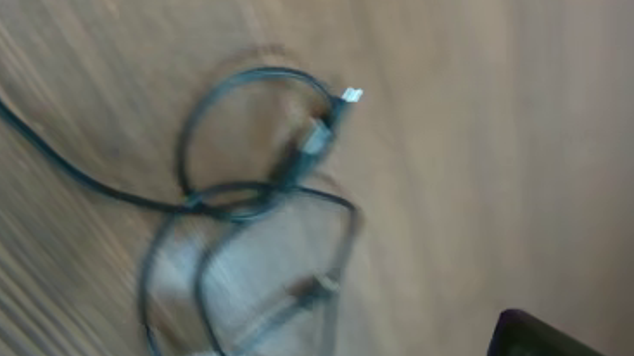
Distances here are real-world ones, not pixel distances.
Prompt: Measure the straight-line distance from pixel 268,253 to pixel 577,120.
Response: 26.4 centimeters

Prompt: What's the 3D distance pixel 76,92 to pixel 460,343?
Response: 35.2 centimeters

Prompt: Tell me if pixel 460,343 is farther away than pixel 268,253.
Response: yep

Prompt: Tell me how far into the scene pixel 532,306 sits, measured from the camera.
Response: 49.9 centimeters

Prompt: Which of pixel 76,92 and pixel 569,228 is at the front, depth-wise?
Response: pixel 76,92

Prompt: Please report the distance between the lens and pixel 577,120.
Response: 42.3 centimeters

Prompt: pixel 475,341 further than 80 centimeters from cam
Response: nope

